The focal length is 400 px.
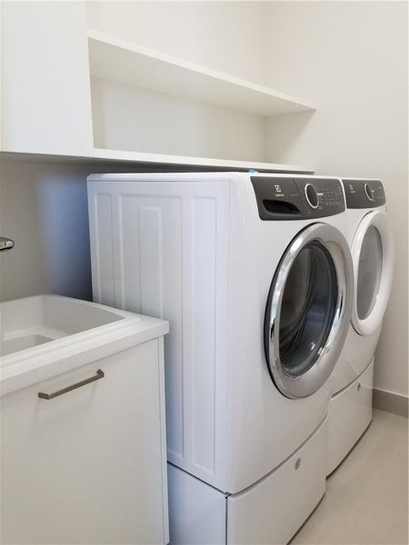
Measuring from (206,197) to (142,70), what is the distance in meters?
0.77

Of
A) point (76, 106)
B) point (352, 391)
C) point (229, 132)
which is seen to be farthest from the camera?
point (229, 132)

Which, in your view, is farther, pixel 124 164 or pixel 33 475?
pixel 124 164

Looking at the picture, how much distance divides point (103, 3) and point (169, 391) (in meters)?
1.46

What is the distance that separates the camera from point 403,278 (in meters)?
2.07

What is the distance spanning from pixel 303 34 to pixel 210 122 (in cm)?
76

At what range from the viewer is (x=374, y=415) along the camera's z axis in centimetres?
217

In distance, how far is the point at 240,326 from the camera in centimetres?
103

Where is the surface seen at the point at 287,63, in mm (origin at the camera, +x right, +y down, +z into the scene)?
(479, -1207, 2330)

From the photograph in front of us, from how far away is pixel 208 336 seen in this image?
1.10 m

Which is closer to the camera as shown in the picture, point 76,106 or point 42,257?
point 76,106

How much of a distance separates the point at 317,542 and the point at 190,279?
3.46ft

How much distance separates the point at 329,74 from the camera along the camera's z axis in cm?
217

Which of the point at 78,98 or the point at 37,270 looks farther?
the point at 37,270

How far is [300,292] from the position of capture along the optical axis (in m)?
1.33

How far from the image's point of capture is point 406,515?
4.98 feet

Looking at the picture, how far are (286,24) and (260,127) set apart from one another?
1.87 feet

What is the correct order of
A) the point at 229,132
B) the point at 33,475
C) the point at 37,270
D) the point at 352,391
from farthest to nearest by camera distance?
the point at 229,132 > the point at 352,391 > the point at 37,270 > the point at 33,475

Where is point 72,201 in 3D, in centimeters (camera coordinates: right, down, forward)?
(-51, -28, 156)

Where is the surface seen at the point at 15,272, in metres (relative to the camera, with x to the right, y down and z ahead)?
(-0.67, 0.00, 1.43)

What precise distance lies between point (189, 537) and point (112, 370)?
675 millimetres

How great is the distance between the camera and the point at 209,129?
209 centimetres

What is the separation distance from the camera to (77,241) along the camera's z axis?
63.4 inches
